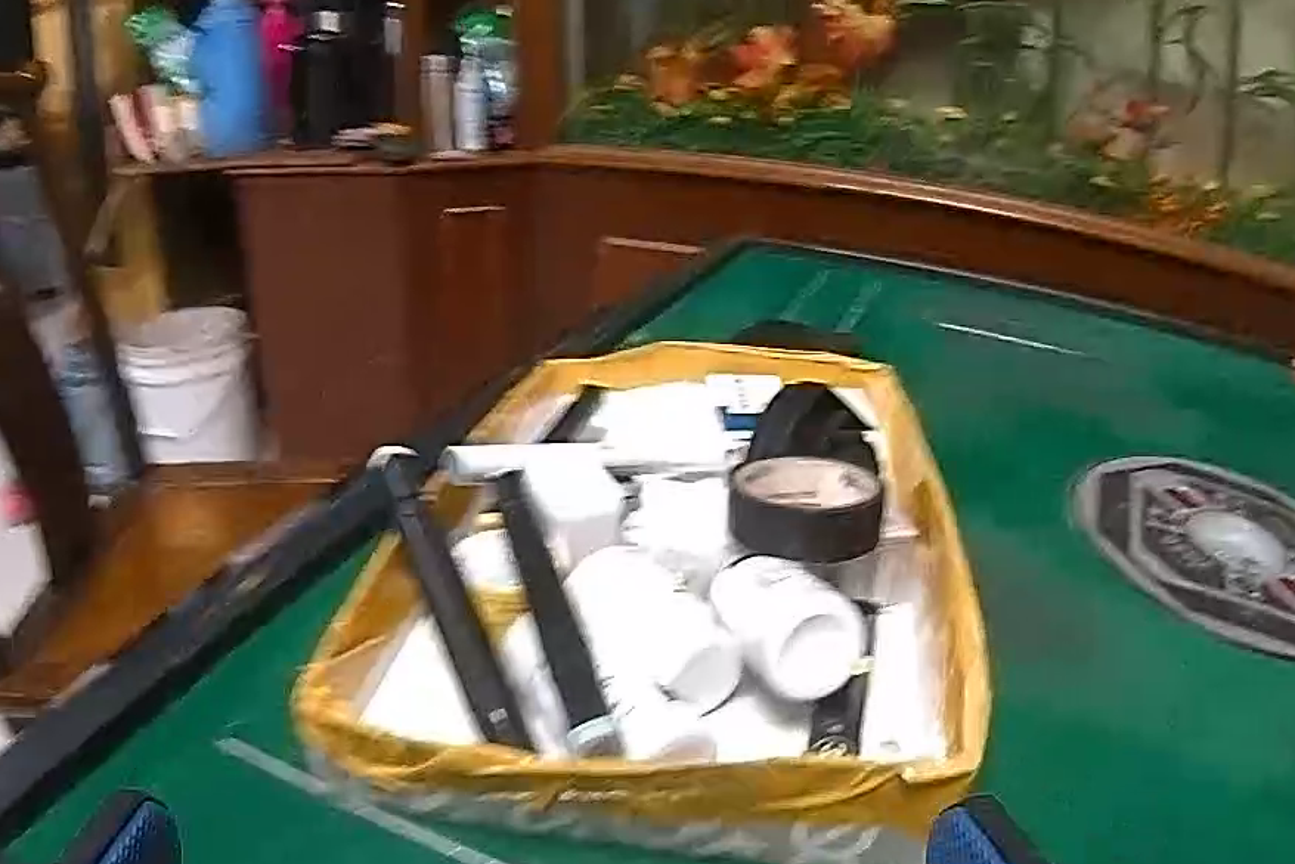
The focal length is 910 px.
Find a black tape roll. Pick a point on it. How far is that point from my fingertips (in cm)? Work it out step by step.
Where the fingertips would meet: at (552, 770), depth ≈ 13.1 cm
Black tape roll: at (792, 505), depth ≈ 29.4 cm
Ahead = object depth - fingertip depth = 29.4 - 13.1 = 16.3 cm
Right of the fingertips ≈ 7.9 cm
Down from the fingertips ≈ -4.4 cm
Total distance = √(ahead² + right² + down²) = √(16.3² + 7.9² + (-4.4)²) = 18.6 cm
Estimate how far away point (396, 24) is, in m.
1.537
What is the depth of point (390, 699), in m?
0.288
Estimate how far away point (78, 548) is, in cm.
81.3
